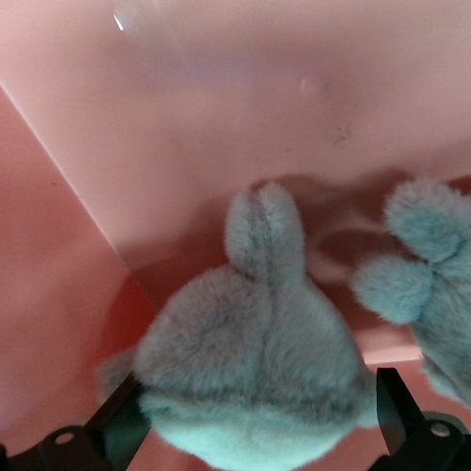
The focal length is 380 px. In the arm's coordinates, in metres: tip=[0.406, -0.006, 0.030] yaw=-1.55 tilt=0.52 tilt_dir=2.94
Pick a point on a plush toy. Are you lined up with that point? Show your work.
Plush toy: pixel (249, 367)
Where the gripper would land: (275, 317)
Gap right in the image ≈ 0.000 m
Gap up in the image ≈ 0.036 m (measured in the arm's xy plane; from this camera angle, the point appears below the landing spot)
Image right, in the arm's axes = (cos(yaw), sin(yaw)) = (cos(-1.55), sin(-1.55)) = (0.021, -1.000)
Image up, in the arm's axes = (-sin(yaw), cos(yaw)) = (1.000, 0.021)
Move = gap right × image right + gap up × image up = 0.000 × (0.021, -1.000) + 0.036 × (1.000, 0.021) = (0.036, 0.001) m
Target = tip + move = (0.406, -0.006) + (0.036, 0.001) = (0.442, -0.005) m
Distance to move = √(0.036² + 0.001²) = 0.036 m
Lined up (within 0.02 m)? 0.036 ≥ 0.02, so no
